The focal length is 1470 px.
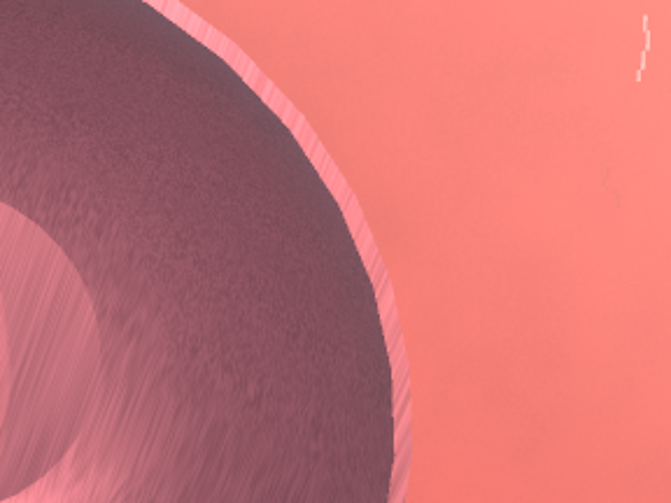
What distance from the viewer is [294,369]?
27.3 centimetres

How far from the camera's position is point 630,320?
313 mm

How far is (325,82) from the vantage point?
0.962ft

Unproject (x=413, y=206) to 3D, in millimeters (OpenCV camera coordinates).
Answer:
(16, -9, 301)

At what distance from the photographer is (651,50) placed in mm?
302

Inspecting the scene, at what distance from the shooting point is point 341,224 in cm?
23.8

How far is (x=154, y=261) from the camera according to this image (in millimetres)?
287

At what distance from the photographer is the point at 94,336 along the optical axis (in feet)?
0.961

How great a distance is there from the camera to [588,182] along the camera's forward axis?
306 millimetres

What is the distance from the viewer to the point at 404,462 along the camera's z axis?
9.63 inches
